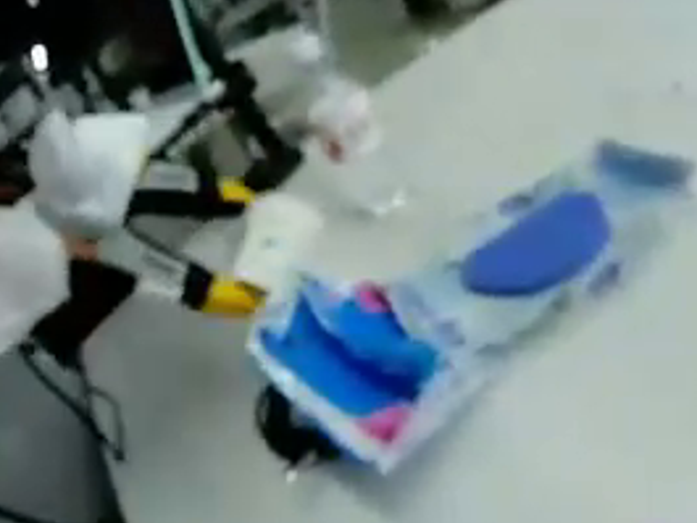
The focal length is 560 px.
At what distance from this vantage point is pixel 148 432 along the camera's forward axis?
45.2cm

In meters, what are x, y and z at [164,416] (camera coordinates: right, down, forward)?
(-0.164, 0.132, 0.456)

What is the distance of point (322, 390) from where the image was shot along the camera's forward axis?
30.8 cm

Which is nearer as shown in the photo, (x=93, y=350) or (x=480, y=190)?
(x=480, y=190)

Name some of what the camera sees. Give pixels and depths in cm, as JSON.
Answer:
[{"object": "packets", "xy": [458, 287], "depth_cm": 36.5}, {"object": "cup", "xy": [277, 240], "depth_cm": 41.2}]

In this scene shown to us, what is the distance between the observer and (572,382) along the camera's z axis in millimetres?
272

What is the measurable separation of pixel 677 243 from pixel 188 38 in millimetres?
618

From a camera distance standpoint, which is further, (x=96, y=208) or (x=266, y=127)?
(x=266, y=127)

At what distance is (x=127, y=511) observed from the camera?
1.261 ft

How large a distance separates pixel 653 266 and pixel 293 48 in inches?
12.86

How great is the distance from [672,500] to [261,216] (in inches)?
13.19

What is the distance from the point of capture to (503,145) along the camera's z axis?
50.4 centimetres

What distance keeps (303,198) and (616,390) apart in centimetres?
45.8

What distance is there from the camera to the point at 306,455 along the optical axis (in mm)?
313

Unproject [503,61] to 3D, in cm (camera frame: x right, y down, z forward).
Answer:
(19.6, -26.5, 67.9)

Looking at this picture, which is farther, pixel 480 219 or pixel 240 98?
pixel 240 98

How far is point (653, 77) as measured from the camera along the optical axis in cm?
46.4

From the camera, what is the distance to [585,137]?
1.455 ft
